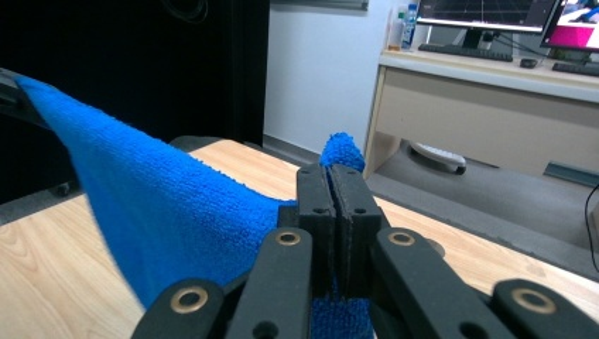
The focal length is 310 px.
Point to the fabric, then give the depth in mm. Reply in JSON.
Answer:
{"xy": [170, 205], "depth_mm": 112}

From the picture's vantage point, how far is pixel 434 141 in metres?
1.51

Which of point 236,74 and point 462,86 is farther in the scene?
point 236,74

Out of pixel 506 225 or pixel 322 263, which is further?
pixel 506 225

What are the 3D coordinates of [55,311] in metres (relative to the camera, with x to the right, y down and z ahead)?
(-0.285, 0.167, 0.358)

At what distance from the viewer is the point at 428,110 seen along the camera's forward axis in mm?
1471

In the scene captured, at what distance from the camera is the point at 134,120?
142.3 cm

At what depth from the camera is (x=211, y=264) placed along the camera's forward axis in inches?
4.48

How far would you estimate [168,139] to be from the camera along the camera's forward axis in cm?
160.2

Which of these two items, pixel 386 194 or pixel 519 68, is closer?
pixel 519 68

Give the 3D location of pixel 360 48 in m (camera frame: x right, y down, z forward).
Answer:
(0.311, -0.604, 1.535)

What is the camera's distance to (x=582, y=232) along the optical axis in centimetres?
147.6

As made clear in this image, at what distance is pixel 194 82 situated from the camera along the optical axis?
1.61 meters

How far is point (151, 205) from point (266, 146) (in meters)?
2.00

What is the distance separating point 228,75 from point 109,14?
581 mm

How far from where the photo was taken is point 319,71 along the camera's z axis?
1.72 m

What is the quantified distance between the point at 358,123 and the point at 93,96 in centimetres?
125.0

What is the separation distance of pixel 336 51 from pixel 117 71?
1042 millimetres
